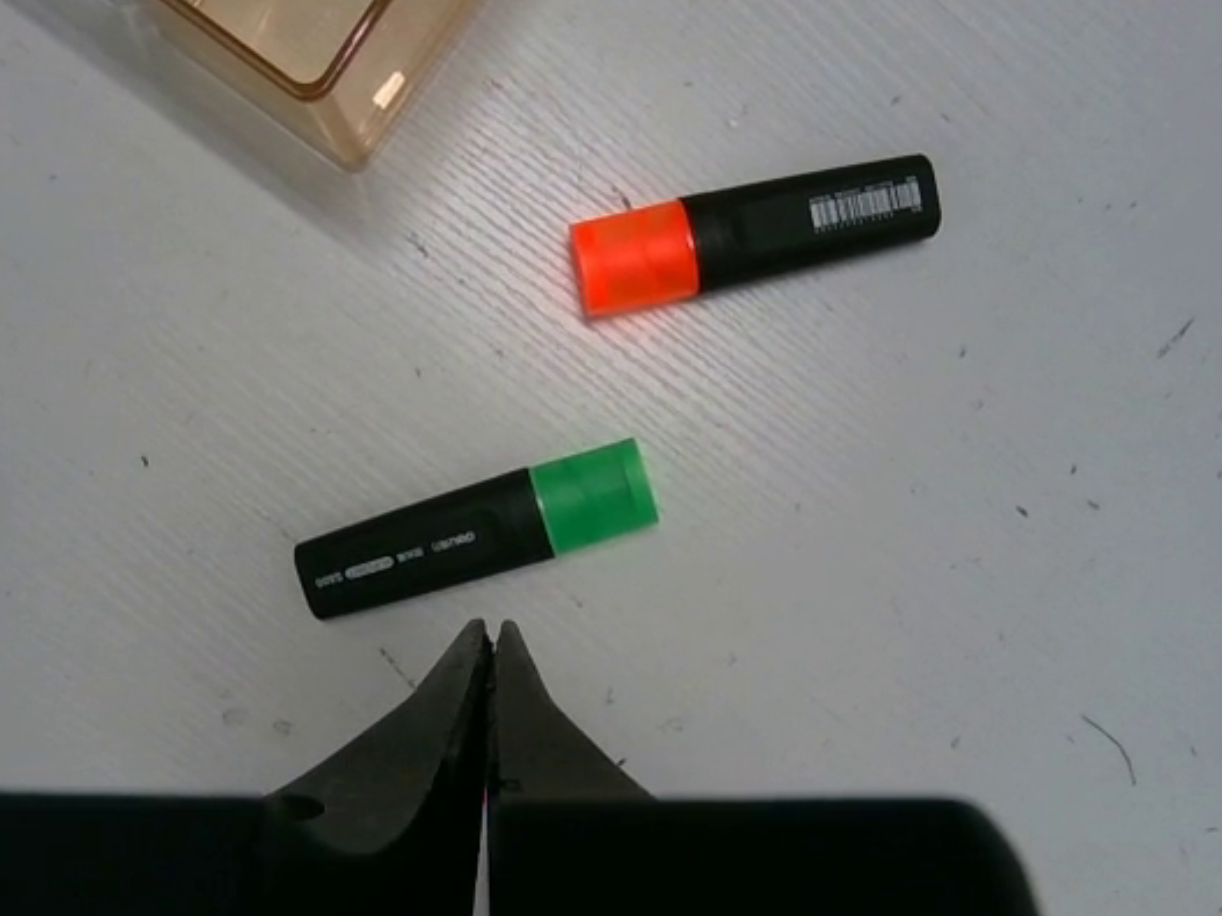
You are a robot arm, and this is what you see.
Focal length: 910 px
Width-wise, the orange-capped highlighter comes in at 25 millimeters.
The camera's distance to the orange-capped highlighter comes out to 251 millimeters.
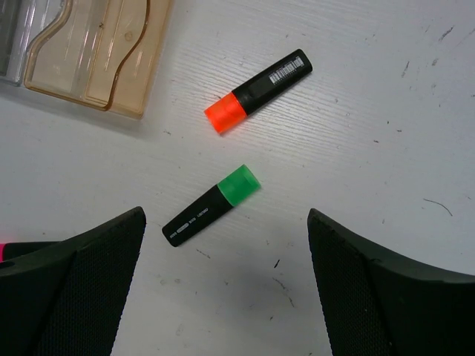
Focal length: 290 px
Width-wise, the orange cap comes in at 31 millimeters.
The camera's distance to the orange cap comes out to 265 millimeters.
